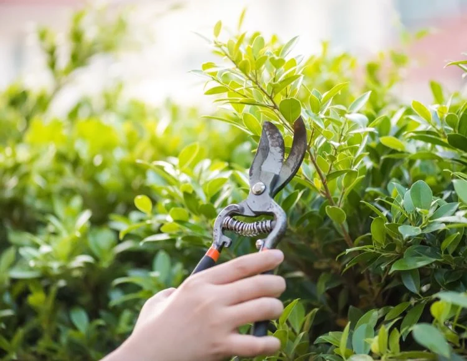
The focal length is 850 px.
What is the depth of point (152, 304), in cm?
74.1
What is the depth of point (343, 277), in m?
0.894
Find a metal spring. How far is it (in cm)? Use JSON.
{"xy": [248, 226], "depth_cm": 72.5}
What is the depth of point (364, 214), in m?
0.882
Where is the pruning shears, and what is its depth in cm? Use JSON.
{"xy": [261, 199], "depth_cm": 74.7}
